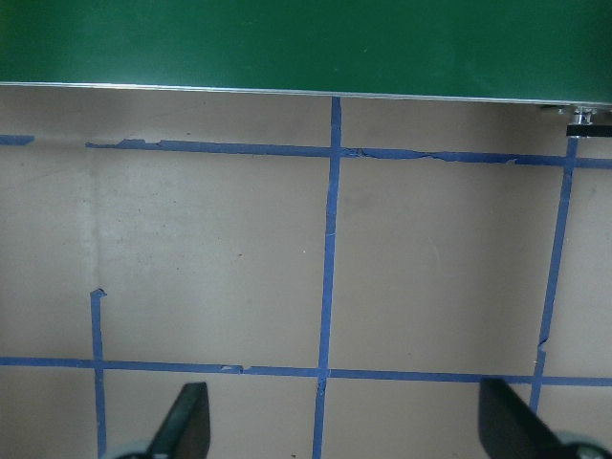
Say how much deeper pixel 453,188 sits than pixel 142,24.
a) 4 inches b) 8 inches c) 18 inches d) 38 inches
a)
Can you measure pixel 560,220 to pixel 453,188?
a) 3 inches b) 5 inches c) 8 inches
b)
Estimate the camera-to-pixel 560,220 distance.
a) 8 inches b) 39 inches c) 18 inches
c)
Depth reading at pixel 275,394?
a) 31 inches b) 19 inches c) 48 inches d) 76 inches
b)
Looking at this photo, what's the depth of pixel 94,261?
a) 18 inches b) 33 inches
a)
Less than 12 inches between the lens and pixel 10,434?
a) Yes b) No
b)
